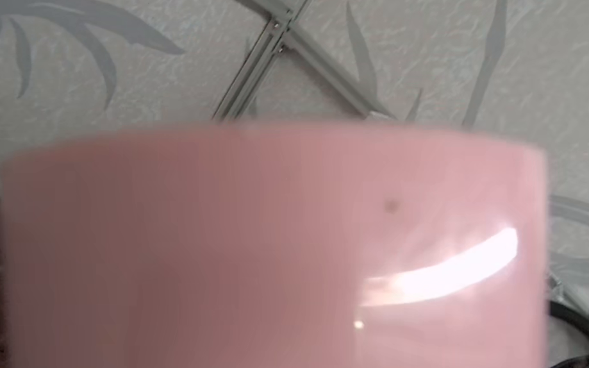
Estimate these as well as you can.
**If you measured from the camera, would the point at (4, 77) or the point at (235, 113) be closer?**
point at (4, 77)

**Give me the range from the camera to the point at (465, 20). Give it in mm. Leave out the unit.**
689

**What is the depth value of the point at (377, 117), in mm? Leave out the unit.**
698

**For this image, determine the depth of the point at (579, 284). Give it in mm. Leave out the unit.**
606

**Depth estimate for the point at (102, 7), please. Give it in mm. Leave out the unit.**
582

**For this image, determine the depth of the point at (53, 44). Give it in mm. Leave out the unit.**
565

